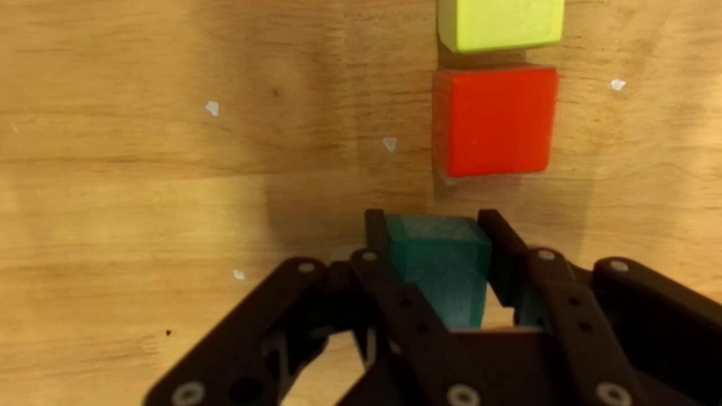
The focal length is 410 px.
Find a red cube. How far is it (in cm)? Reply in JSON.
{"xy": [502, 120], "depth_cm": 14.5}
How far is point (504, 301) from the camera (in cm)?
14.1
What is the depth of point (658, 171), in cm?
18.6
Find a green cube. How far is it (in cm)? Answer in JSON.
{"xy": [443, 276], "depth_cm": 15.1}
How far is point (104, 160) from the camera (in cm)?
17.4
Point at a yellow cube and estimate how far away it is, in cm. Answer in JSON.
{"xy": [508, 25], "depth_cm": 13.5}
